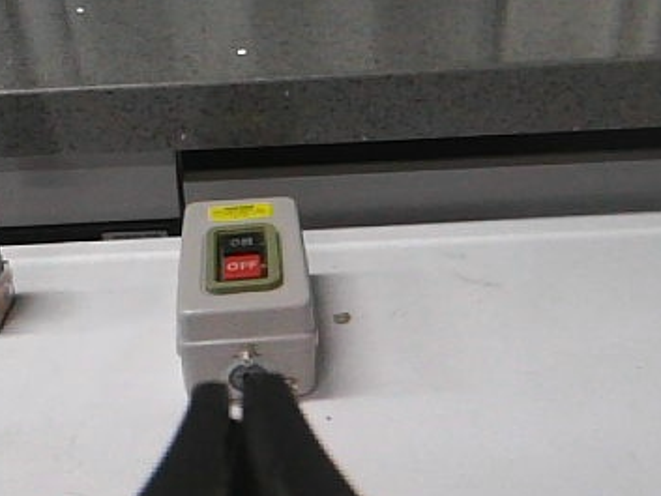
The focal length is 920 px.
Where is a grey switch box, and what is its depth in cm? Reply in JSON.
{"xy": [246, 307], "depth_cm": 37.5}
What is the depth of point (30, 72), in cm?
51.8
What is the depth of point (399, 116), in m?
0.491
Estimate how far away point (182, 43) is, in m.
0.551
